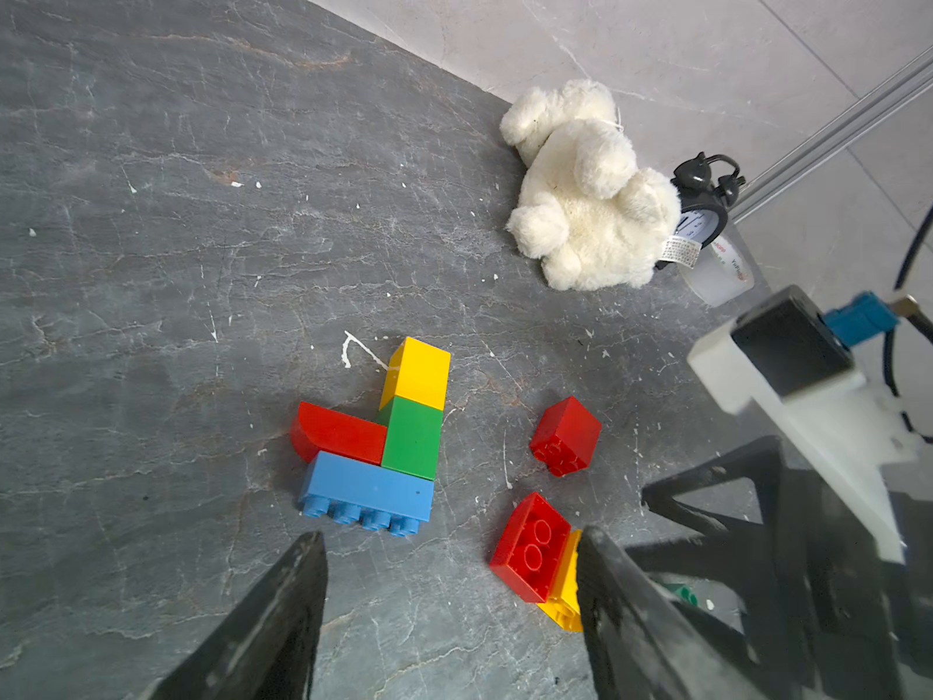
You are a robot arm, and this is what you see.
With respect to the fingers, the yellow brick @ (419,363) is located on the left.
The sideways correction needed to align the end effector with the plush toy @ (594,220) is 13.3 cm to the right.
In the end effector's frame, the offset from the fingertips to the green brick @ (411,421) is 2.3 cm to the left, 5.4 cm down and 11.6 cm forward.
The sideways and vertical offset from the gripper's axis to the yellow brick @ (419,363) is 2.0 cm to the left and 3.6 cm down.
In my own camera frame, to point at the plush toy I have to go up.
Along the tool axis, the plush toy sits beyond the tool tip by 30.8 cm.
